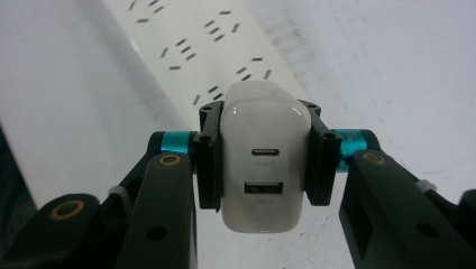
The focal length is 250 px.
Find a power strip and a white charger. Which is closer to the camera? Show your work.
Power strip: at (200, 43), depth ≈ 17.7 cm
White charger: at (265, 121), depth ≈ 8.9 cm
Compare the depths: 8.9 < 17.7
Closer to the camera: white charger
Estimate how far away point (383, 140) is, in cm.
21.1
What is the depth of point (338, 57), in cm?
21.0
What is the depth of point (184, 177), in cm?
6.9
